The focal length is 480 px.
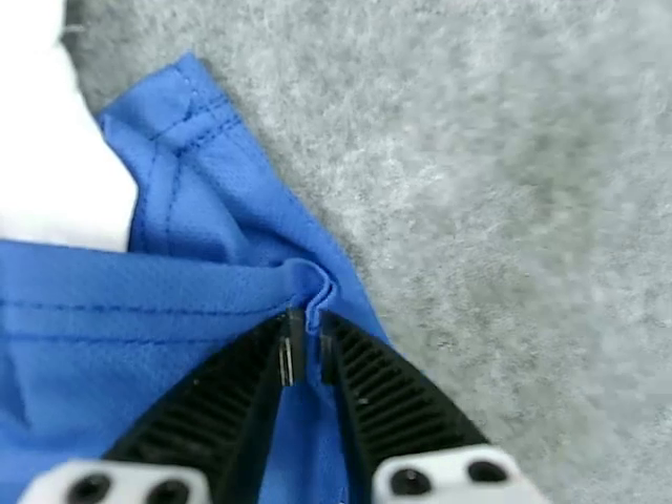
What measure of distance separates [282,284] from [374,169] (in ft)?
0.14

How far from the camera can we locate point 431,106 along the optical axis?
0.14 meters

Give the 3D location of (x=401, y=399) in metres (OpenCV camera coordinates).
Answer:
(0.015, 0.030, 0.095)

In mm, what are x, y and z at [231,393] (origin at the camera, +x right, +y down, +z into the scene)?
(-19, 30, 97)

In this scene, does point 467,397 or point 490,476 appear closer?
point 490,476

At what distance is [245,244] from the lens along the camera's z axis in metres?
0.12

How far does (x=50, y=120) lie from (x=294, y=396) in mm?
90

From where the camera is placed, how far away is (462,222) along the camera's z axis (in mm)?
149

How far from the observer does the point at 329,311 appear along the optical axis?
130mm

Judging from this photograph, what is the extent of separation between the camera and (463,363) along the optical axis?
16.3 centimetres

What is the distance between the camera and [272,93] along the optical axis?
0.13 m

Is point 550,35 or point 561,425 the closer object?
point 550,35

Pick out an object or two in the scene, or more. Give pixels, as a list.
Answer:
- crumpled blue mesh-knit shirt (148, 315)

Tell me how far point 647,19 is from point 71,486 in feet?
0.58

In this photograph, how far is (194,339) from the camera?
0.11 m

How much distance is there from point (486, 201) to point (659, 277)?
6.8 centimetres

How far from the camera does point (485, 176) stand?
145 mm

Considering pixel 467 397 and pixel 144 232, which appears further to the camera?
pixel 467 397
